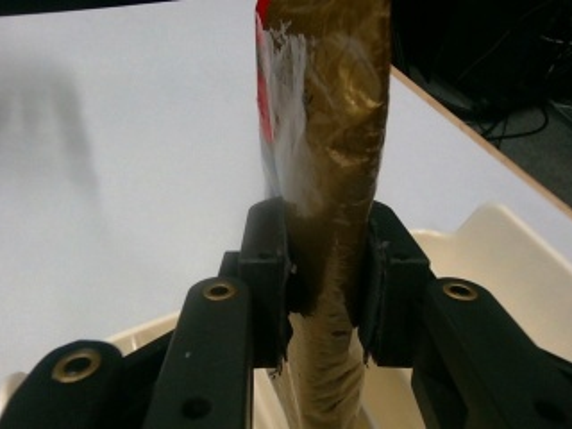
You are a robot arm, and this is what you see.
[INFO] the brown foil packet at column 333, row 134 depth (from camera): 6 cm
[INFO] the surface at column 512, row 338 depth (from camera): 6 cm
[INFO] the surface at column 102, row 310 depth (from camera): 25 cm
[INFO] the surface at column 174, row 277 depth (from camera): 27 cm
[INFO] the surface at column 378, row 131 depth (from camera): 6 cm
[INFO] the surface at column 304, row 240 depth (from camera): 8 cm
